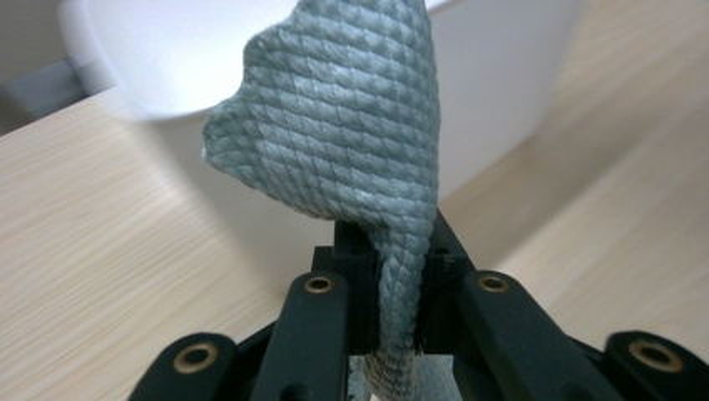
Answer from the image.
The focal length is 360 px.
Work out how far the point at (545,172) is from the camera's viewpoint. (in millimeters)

264 millimeters

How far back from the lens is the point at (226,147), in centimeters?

8.1 centimeters

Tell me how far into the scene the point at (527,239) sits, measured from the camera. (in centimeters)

23.2 centimeters

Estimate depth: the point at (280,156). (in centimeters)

7.8 centimeters

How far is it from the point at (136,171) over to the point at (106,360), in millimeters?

172 millimeters

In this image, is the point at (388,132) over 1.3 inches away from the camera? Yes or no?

yes

